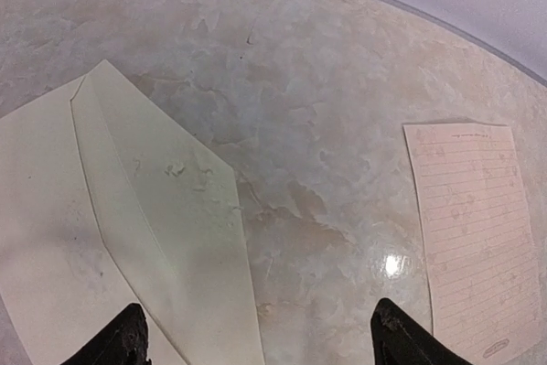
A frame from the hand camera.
[request] How far left/right must the TCP travel to sit in line with the paper seen at 480,259? A rough figure will do. Spell it out.
[reply] Right: seventeen centimetres.
[request] How far in front of the end effector tip, along its axis, is the paper seen at 480,259? A rough figure will do. Spell it out.
[reply] Eight centimetres.
